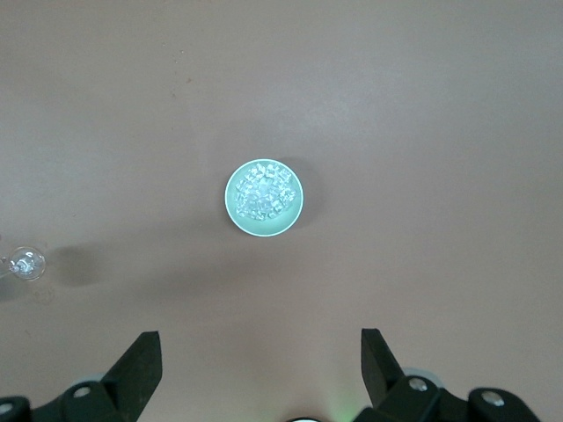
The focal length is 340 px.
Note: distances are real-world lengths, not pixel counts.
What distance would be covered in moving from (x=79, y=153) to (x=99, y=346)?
0.391 m

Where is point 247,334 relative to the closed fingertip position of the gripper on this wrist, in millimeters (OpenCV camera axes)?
(-62, 188, 524)

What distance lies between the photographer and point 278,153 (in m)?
0.625

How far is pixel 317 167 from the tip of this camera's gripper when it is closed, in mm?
492

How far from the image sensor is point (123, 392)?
4.52 inches

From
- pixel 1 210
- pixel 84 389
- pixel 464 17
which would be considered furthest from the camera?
pixel 1 210

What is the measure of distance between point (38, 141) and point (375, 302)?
2.325 feet

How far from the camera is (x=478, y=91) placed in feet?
1.987

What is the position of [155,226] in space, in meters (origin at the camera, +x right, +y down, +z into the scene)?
(-0.245, 0.027, 0.648)

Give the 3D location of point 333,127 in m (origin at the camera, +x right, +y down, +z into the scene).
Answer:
(0.091, -0.153, 0.617)

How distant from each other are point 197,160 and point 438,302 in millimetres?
545

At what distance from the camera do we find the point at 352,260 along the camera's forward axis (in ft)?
2.163

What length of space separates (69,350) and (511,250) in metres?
0.909

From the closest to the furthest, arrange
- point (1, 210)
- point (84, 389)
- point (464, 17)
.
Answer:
1. point (84, 389)
2. point (464, 17)
3. point (1, 210)

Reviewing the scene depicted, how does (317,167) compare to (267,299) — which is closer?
(317,167)

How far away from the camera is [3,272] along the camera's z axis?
663 millimetres

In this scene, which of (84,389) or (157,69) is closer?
(84,389)

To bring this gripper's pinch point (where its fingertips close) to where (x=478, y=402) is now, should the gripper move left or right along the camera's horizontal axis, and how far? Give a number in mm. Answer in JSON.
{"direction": "right", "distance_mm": 65}

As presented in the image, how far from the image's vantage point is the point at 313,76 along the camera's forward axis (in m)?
0.602

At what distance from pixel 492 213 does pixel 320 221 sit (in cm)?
32.7

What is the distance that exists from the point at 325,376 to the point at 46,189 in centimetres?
66.3

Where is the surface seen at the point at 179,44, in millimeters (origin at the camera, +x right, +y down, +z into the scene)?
(-182, -295, 593)

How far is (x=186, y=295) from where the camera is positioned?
2.206 ft

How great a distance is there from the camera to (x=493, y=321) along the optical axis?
681 mm

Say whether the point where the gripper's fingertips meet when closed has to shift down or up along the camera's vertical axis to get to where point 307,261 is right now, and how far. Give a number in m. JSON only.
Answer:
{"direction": "down", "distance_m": 0.035}

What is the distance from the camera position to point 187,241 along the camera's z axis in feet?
2.143
